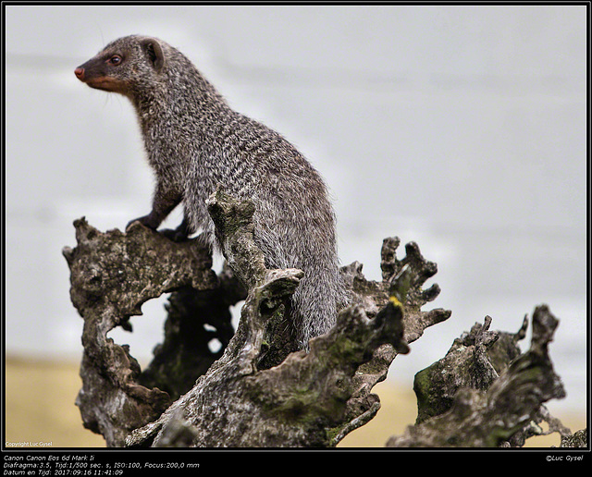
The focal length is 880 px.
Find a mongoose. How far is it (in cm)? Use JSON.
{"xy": [230, 165], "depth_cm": 88.7}
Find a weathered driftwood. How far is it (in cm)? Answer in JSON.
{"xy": [271, 360], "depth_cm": 79.5}
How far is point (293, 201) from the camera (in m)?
0.850
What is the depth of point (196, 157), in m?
0.918
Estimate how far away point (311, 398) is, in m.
0.643
